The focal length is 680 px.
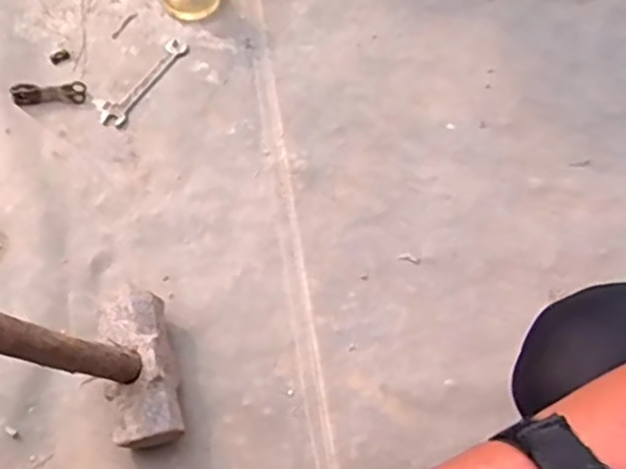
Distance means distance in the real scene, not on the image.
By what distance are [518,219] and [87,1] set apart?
65.8 cm

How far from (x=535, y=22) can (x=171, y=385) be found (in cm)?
68.9

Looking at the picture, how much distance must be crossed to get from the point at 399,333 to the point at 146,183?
351 millimetres

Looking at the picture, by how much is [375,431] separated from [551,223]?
0.324 metres

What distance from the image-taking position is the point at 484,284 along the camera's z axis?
767 mm

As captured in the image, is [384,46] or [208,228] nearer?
[208,228]

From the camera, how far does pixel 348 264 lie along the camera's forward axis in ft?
2.565

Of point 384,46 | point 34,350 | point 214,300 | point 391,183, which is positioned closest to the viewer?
point 34,350

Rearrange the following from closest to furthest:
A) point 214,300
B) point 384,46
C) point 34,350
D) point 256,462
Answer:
point 34,350 < point 256,462 < point 214,300 < point 384,46

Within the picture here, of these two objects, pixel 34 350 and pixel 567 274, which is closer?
pixel 34 350

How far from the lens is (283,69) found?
92.9 centimetres

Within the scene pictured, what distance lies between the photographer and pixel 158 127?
860mm

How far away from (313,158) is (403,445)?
0.365 metres

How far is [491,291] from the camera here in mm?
762

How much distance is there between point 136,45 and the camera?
0.923 metres

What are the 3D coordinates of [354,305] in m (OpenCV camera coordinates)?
(0.045, 0.080, 0.753)

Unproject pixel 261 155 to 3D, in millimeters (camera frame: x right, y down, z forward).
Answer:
(-65, -98, 863)

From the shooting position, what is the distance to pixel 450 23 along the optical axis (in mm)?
960

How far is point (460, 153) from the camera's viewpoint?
2.781ft

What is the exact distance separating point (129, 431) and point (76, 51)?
546mm

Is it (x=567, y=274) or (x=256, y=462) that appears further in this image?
(x=567, y=274)

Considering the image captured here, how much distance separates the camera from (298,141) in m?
0.866

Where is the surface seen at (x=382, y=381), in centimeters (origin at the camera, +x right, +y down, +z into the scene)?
(7.3, 15.5, 71.3)
